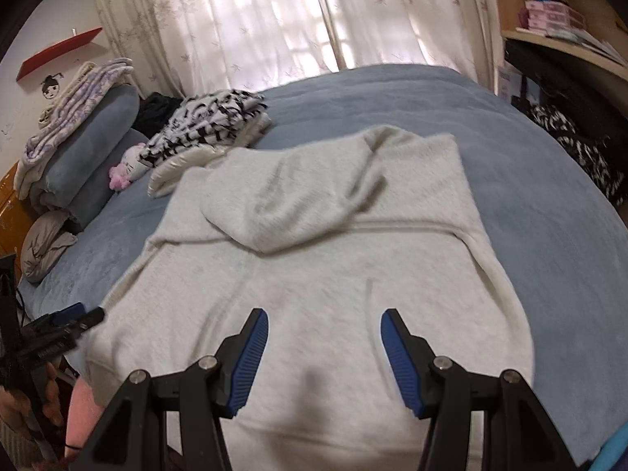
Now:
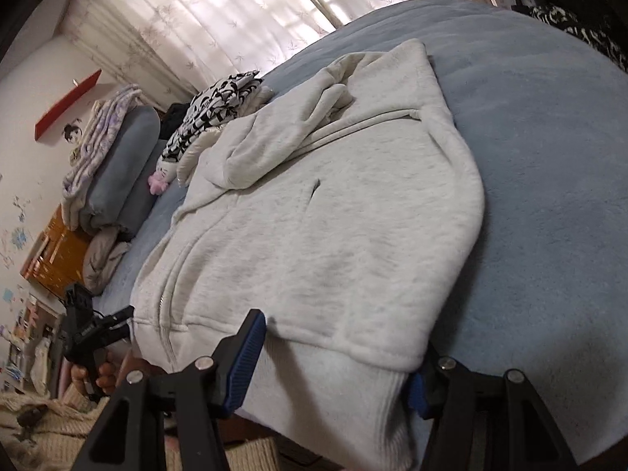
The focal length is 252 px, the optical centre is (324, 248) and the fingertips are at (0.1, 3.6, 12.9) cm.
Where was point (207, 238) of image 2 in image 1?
[238, 315]
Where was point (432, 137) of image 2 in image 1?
[481, 271]
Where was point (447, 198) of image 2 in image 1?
[502, 339]
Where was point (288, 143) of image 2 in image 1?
[329, 220]
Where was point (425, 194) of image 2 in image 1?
[484, 330]
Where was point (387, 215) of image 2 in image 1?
[460, 347]
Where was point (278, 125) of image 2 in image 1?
[314, 191]
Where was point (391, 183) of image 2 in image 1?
[455, 311]
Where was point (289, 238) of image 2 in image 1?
[360, 348]
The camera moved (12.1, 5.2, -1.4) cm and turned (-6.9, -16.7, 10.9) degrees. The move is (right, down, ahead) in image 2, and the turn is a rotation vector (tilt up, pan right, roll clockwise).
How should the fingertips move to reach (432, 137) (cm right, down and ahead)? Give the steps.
In image 1: (481, 271)
Lens distortion: too large to triangulate
Depth ≈ 16.9 cm
Right of the camera ≈ 8.4 cm
Down from the camera ≈ -8.6 cm
From the fingertips = (right, down, depth) − fingertips = (8.4, -8.6, 16.9) − (0.1, 3.6, 12.9) = (8.3, -12.2, 4.0) cm
Between the fingers? no
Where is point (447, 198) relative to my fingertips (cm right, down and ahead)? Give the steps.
In image 1: (502, 339)
Lens distortion: too large to triangulate
Depth ≈ 12.5 cm
Right of the camera ≈ 6.8 cm
Down from the camera ≈ -2.7 cm
From the fingertips = (right, down, depth) − fingertips = (6.8, -2.7, 12.5) − (0.1, 3.6, 12.9) = (6.7, -6.3, -0.4) cm
Between the fingers? no
